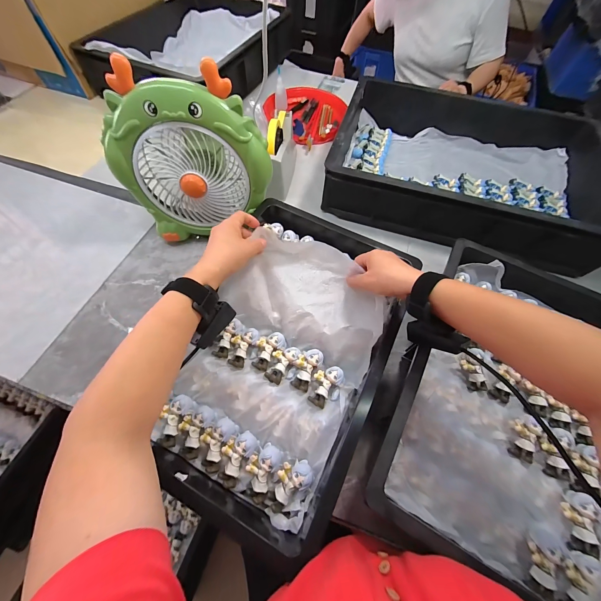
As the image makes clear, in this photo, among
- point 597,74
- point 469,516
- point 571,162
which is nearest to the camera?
point 469,516

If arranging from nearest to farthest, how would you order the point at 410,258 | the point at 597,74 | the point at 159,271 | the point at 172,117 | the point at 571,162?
the point at 172,117 → the point at 410,258 → the point at 159,271 → the point at 571,162 → the point at 597,74

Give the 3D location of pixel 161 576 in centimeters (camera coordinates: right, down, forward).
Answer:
(-9.2, 18.3, 17.0)

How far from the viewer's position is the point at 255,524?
0.315 m

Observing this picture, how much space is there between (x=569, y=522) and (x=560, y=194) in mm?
635

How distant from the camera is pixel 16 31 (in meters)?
0.718

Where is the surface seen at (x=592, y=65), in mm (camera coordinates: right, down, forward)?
(1232, -991, 1087)

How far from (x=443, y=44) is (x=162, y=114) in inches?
39.09

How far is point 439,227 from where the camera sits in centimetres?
53.2

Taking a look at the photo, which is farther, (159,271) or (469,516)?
(159,271)

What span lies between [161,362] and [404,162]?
73.9 cm

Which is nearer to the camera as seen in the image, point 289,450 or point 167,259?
point 289,450

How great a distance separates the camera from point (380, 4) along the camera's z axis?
0.922m

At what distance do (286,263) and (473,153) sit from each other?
0.656 metres

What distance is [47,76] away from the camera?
75.4 cm

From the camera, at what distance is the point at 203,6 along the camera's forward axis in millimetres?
892

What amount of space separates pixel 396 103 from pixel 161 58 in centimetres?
79.8

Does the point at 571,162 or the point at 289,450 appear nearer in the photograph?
the point at 289,450

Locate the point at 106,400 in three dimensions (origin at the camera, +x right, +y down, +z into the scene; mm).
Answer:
(-166, 86, 220)

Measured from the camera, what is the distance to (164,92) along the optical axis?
338 millimetres

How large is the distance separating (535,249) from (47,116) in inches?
52.75

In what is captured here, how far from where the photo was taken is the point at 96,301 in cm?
48.4

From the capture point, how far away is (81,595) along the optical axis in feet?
0.494
